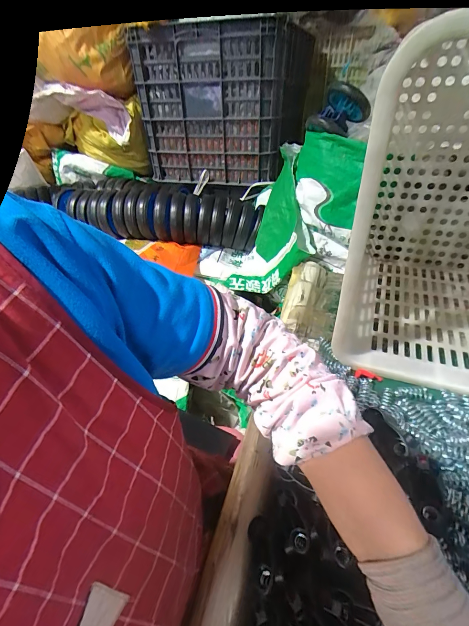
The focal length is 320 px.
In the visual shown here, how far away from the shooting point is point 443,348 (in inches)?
20.22

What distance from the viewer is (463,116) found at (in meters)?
0.499

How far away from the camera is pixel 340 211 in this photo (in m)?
0.691

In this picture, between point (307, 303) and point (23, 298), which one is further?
point (307, 303)

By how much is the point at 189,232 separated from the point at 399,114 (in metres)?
0.551

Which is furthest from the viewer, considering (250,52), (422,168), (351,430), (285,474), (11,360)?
(250,52)

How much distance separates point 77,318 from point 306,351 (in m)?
0.199

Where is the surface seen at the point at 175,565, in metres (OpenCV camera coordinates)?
(-0.051, 0.222, 0.278)

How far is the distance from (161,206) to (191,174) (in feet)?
0.613

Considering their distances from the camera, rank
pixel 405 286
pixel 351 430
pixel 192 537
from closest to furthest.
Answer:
pixel 351 430 < pixel 192 537 < pixel 405 286

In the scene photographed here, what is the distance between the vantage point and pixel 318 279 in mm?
667

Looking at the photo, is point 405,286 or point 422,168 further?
point 405,286

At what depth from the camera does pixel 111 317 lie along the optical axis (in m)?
0.231

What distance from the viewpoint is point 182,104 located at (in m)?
0.884

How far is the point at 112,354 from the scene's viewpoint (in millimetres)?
234

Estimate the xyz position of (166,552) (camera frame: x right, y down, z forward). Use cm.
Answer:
(-5.7, 20.2, 26.7)

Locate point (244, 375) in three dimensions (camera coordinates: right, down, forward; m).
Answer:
(0.010, 0.061, 0.308)

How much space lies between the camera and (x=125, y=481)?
0.784ft

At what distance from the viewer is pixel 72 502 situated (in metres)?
0.201

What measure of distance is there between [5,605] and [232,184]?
0.980 meters

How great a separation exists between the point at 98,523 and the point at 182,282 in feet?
0.646

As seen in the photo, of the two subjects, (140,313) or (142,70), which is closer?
(140,313)

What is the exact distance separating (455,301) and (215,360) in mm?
526
